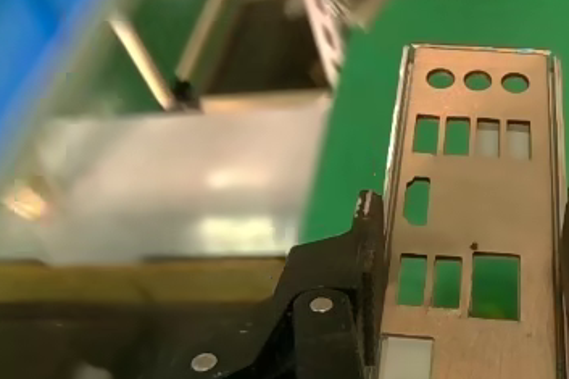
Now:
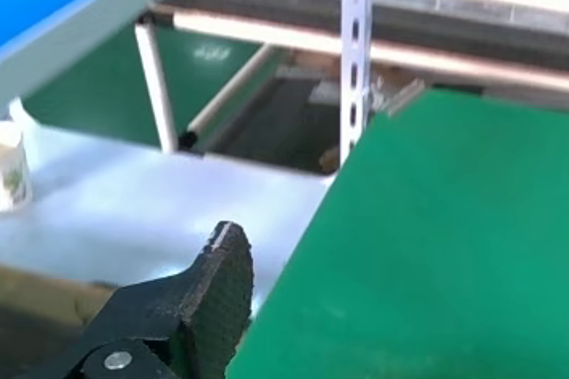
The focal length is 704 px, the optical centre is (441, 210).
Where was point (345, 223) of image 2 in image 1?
[349, 149]
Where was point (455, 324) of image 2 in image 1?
hidden
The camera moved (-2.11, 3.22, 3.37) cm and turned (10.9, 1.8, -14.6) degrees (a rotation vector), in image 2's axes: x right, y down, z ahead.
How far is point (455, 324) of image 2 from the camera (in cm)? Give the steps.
Match in image 1: hidden, so can't triangulate
Depth ≈ 54.0 cm
